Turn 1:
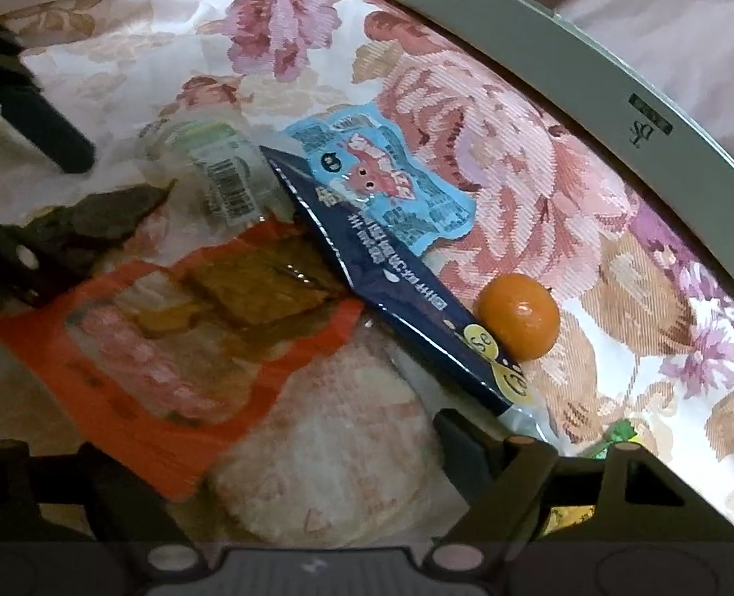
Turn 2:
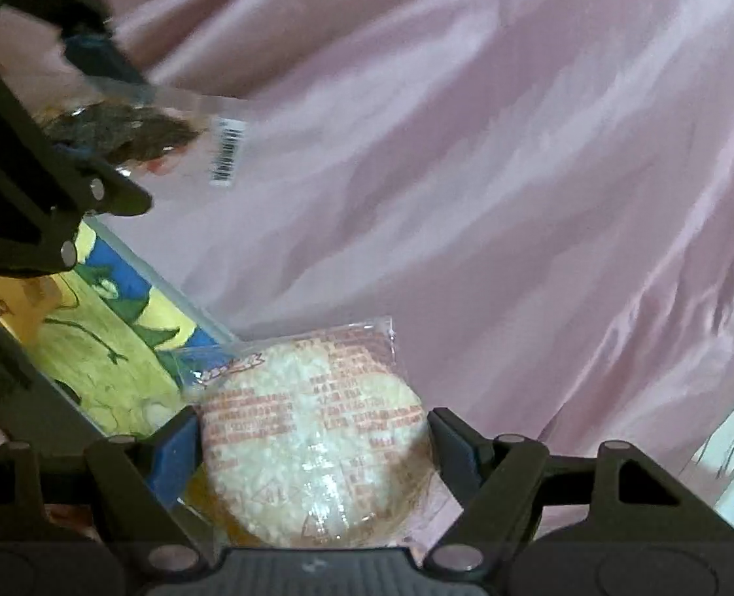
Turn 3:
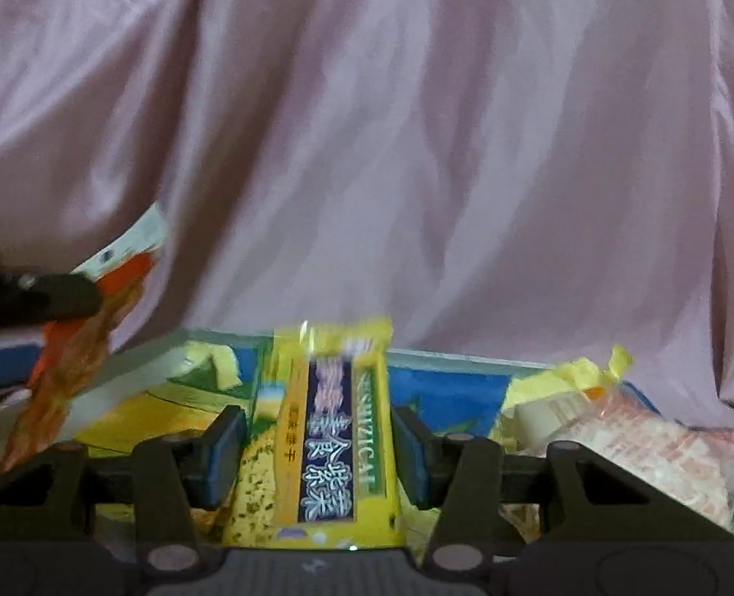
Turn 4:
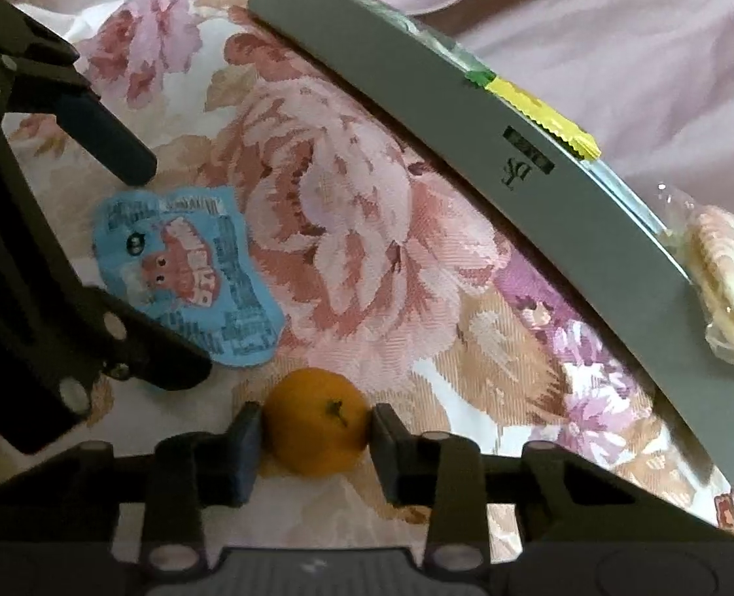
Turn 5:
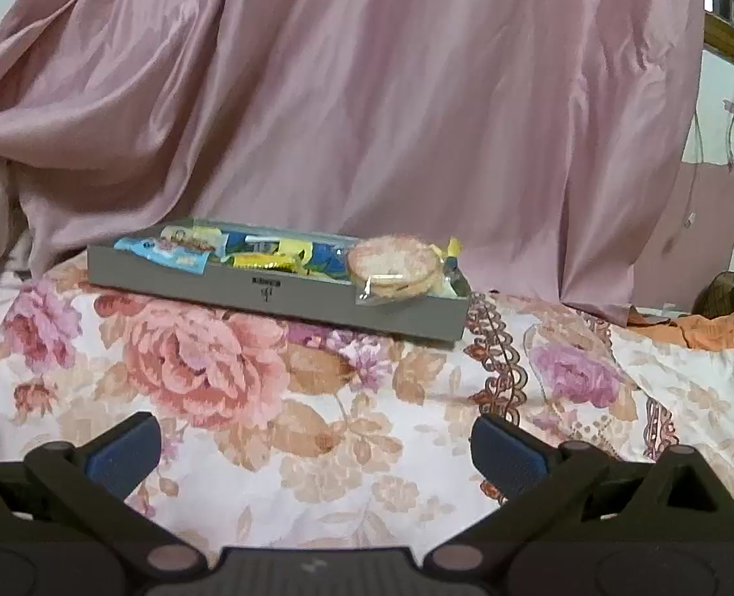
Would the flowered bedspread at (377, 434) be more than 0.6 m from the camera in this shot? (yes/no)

No

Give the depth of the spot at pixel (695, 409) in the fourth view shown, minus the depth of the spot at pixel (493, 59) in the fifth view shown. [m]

-0.442

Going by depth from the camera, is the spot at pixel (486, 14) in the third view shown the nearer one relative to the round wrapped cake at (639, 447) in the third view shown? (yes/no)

No

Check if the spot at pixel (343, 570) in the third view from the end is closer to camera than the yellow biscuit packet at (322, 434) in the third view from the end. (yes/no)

Yes

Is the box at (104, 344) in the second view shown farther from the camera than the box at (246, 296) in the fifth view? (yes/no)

No

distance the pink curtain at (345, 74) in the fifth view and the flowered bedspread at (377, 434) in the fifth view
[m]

0.484

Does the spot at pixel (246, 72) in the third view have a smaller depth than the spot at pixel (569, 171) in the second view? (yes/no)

Yes

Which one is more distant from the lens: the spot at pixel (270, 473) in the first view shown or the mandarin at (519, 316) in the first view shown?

mandarin at (519, 316) in the first view shown

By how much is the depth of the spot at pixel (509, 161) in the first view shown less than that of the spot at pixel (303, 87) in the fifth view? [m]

0.412

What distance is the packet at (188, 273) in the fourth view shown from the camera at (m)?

0.172

